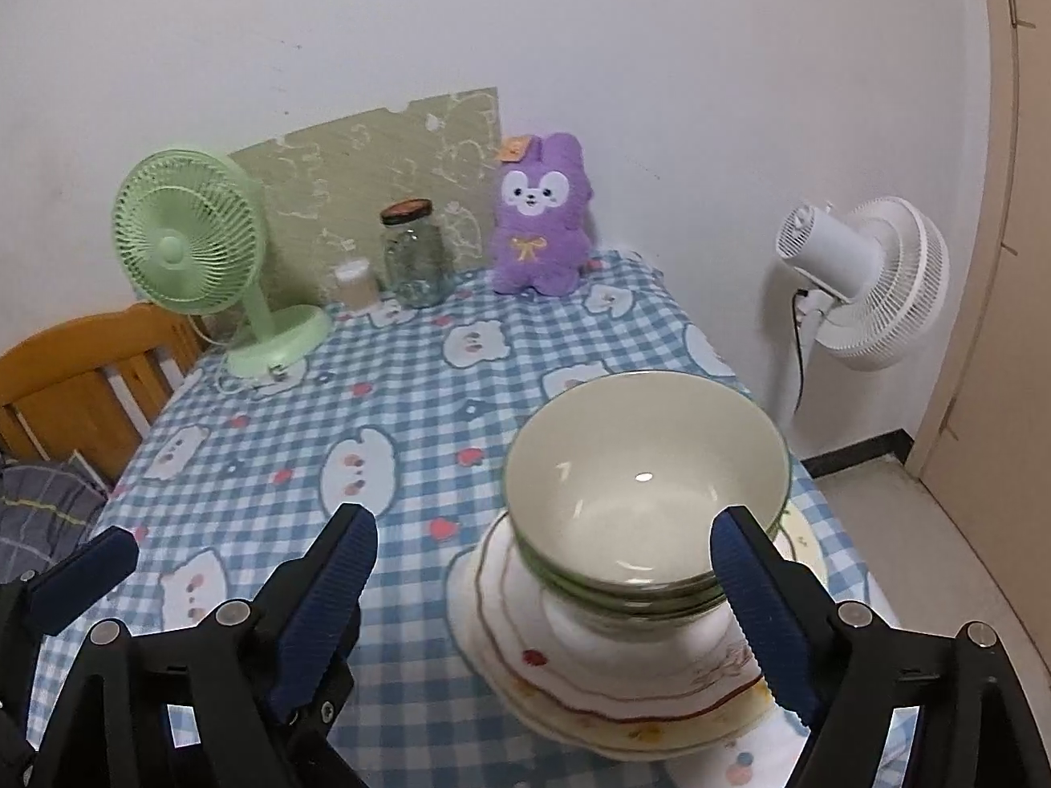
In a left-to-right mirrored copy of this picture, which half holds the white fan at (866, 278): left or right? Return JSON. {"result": "left"}
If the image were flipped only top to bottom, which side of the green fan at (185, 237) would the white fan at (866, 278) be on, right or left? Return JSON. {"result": "right"}
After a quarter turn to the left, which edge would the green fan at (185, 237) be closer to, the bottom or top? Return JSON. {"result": "bottom"}
